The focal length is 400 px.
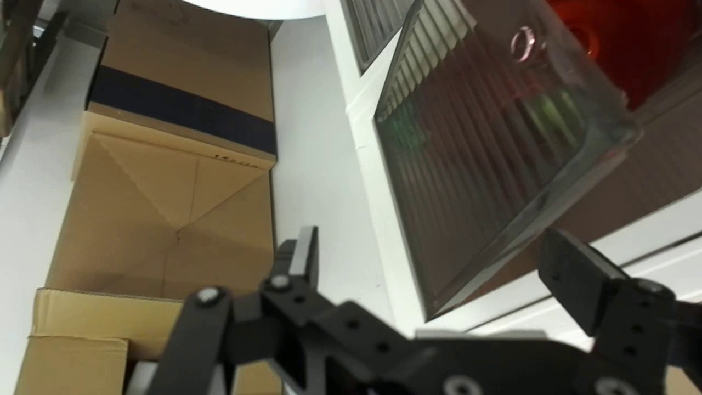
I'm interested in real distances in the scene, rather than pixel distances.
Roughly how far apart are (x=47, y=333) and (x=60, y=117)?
85.4 centimetres

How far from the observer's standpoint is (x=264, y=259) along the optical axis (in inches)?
45.11

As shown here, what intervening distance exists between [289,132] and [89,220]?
59.8cm

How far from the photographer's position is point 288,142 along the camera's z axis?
4.191 ft

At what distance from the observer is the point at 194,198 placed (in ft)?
3.730

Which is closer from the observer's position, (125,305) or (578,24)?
(578,24)

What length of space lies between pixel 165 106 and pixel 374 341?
4.052ft

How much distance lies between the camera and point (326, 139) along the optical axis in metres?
1.076

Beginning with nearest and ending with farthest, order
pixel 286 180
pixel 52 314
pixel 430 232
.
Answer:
pixel 430 232
pixel 52 314
pixel 286 180

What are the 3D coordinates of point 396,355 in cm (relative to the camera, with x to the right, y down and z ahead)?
(0.9, 3.2, 8.2)

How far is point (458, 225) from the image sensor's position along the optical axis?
283mm

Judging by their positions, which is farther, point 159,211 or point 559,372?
point 159,211

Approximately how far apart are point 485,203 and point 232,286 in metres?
0.921

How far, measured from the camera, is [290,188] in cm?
118.9

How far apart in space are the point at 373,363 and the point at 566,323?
0.168m

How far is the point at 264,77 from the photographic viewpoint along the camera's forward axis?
1477 mm

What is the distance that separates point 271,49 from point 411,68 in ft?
4.542

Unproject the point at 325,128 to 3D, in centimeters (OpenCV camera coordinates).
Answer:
(-6.9, -18.7, 109.5)

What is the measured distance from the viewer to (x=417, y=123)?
1.123 ft

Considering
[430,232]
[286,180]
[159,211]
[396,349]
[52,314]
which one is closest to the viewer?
[396,349]

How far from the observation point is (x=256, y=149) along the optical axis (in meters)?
1.276

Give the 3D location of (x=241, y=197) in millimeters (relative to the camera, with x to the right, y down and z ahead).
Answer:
(-332, -1, 1217)

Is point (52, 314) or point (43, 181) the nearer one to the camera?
point (52, 314)
